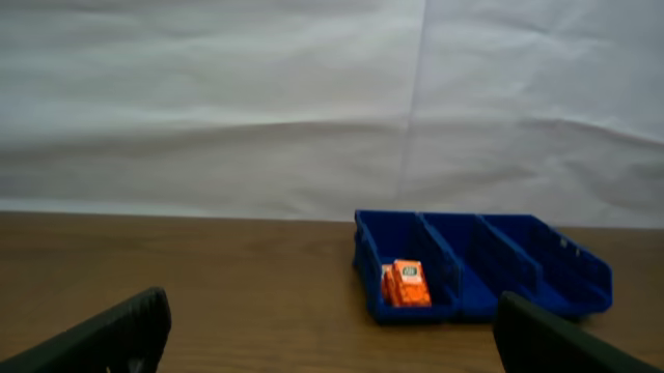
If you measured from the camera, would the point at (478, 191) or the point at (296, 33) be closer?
point at (296, 33)
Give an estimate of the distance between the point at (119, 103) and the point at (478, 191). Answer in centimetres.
65.5
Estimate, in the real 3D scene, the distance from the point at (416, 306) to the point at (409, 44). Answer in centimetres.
40.8
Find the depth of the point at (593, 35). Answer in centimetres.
57.7
